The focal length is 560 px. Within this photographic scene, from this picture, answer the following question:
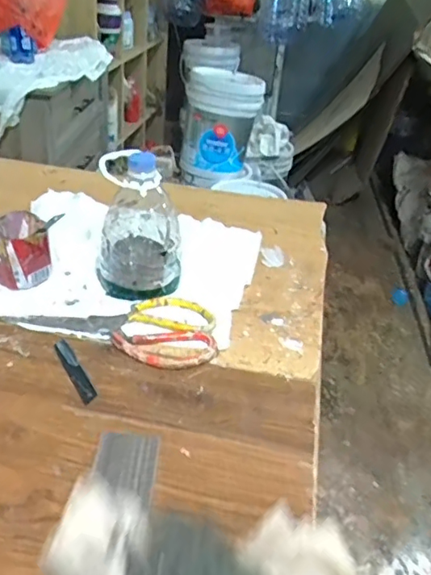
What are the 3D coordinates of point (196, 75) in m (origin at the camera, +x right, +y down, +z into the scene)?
(-0.072, -0.806, 2.084)

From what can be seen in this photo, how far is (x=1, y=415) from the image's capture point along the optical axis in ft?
1.637

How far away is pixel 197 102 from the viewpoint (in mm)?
2141

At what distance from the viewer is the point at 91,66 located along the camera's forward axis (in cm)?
166.2

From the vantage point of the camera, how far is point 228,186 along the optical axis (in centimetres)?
227.8

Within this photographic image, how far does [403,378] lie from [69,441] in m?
1.741

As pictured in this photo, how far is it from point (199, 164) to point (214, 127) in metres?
0.183

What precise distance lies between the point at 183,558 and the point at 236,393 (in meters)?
0.215

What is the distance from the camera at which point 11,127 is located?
1.444m

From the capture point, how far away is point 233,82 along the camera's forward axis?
217.8cm

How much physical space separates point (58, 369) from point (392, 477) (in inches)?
51.63

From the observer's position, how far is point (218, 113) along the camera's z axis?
212.5 centimetres

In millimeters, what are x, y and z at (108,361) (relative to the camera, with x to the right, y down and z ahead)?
(-112, 77, 579)

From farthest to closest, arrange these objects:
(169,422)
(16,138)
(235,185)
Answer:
(235,185) > (16,138) > (169,422)

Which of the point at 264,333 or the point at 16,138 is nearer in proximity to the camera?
the point at 264,333

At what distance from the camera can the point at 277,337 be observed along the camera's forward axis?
643 mm

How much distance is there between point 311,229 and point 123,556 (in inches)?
23.81

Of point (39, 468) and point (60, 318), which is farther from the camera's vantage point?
point (60, 318)

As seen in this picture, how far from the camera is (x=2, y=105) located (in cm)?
140.5

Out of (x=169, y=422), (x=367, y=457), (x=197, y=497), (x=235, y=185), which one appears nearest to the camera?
(x=197, y=497)

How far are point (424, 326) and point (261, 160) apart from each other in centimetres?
102.7

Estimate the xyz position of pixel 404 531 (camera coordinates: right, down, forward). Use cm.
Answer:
(48.3, 62.6, 148.7)

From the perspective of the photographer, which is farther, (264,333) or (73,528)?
(264,333)
